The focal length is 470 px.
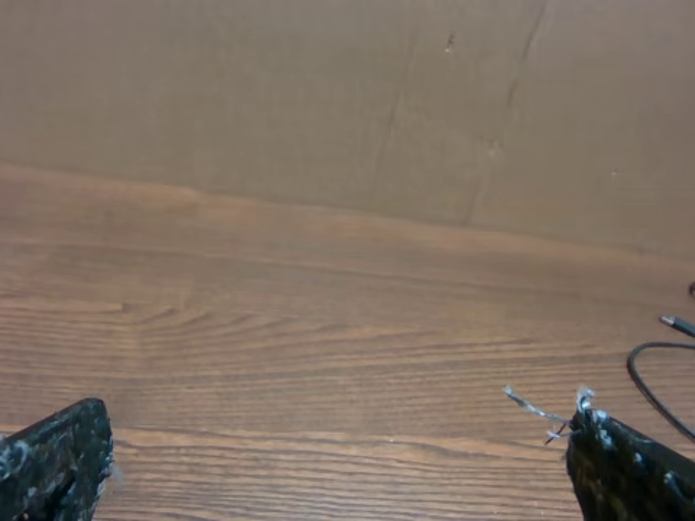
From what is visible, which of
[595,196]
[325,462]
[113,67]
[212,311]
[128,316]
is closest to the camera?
[325,462]

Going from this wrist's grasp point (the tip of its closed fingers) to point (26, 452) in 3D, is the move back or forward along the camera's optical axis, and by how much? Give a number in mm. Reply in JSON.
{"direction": "back", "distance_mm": 25}

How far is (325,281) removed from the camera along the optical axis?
46.7 centimetres

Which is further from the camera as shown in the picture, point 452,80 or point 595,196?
point 595,196

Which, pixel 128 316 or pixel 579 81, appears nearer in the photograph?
pixel 128 316

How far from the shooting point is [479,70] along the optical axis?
57.7 cm

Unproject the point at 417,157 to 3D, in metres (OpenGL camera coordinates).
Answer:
(0.093, 0.136, -0.621)

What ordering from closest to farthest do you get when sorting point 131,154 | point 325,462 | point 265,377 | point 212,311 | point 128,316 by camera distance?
point 325,462, point 265,377, point 128,316, point 212,311, point 131,154

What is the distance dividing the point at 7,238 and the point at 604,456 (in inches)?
19.35

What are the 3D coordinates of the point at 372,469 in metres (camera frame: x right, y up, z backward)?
(0.016, -0.130, -0.292)

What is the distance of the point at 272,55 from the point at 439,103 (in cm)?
21.1

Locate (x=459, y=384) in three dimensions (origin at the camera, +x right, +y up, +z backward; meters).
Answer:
(0.090, -0.099, -0.377)

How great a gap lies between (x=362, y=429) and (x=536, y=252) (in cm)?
42.9

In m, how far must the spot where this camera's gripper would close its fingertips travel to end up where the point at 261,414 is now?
0.233

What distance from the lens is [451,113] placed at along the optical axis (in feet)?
1.966

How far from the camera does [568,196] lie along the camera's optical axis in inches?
26.75

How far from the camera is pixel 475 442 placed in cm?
32.8

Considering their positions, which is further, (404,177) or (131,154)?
(404,177)

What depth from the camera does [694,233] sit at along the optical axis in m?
0.742

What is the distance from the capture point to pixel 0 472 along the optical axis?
0.065 meters

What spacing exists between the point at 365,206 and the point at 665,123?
429 millimetres

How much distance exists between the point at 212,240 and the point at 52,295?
16.0 centimetres

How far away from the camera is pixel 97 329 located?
34.7 centimetres

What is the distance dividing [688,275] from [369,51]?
0.562m

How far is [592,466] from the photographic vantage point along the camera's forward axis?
0.285 ft

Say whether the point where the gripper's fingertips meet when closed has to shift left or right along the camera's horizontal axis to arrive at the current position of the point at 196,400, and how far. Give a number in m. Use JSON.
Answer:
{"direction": "left", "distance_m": 0.099}

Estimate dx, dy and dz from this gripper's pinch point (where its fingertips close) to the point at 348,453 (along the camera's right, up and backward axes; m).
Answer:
(0.002, -0.089, -0.202)
